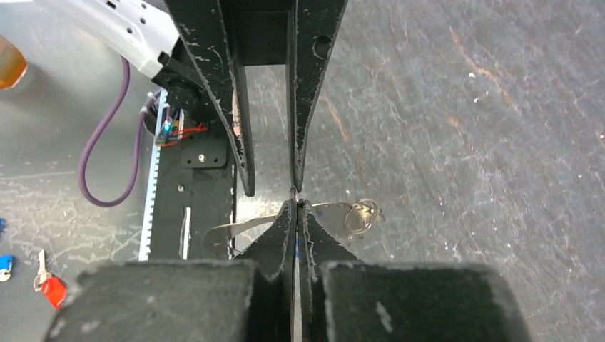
Quick one: depth of the spot at 70,220 (inches)? Number only.

17.2

Depth to the spot at 436,110, please. Use inches. Number only.

18.9

Looking at this photo, is the spot at 118,63 or the spot at 587,228 farther from where the picture was taken?

spot at 118,63

Estimate the distance between the camera and the spot at 340,83. Use inches. Number only.

19.7

how far is the spot at 587,228 from the spot at 340,83 in real life
Use inches. Number only.

15.8

Less than 8 inches between the lens and the spot at 384,104?

nope

what is distance of the spot at 461,135 to the camera
Use inches. Number only.

18.3

